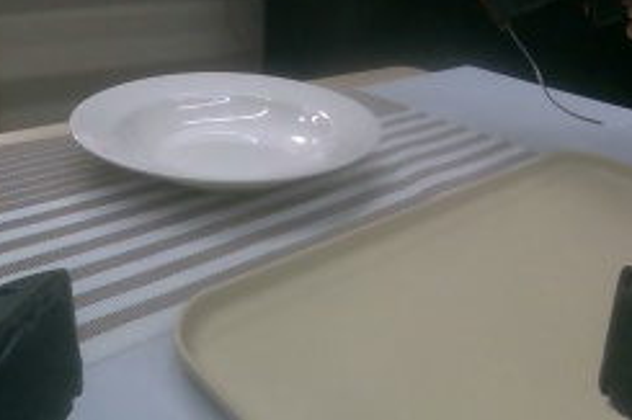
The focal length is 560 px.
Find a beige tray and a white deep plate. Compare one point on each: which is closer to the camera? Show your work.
Beige tray: pixel (509, 333), depth ≈ 26.0 cm
White deep plate: pixel (225, 127), depth ≈ 44.8 cm
Comparison: 26.0 < 44.8
Answer: beige tray
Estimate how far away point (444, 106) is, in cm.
56.4
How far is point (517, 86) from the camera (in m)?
0.643
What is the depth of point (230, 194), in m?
0.367
